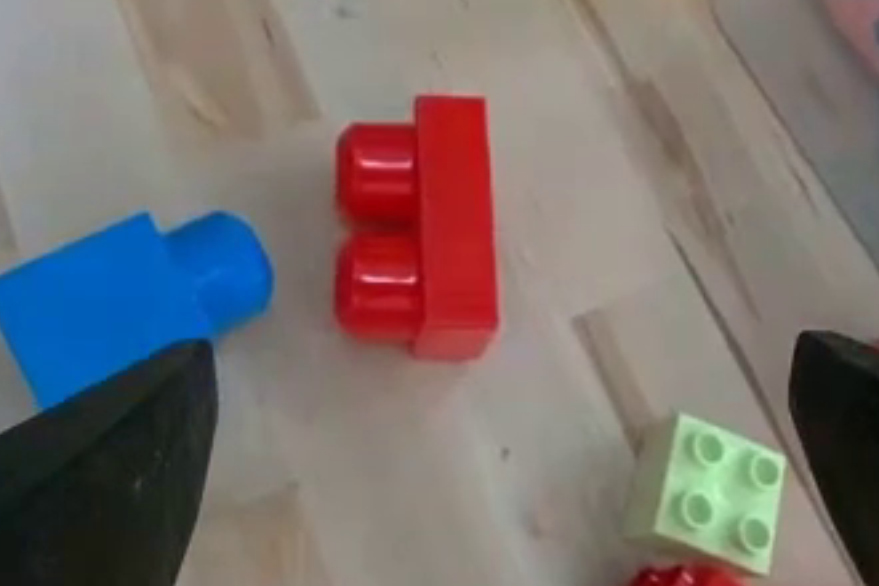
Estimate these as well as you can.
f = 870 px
<question>From this photo, how wide is the light-green block at (715,488)?</question>
<answer>Approximately 36 millimetres.</answer>
<question>I'd like the distance from the camera to the blue block at (115,304).</question>
<answer>Approximately 185 millimetres.</answer>
<question>If you measured the red block at (422,222) with a tape, what would you get along its longest side?</question>
<answer>Approximately 66 millimetres.</answer>
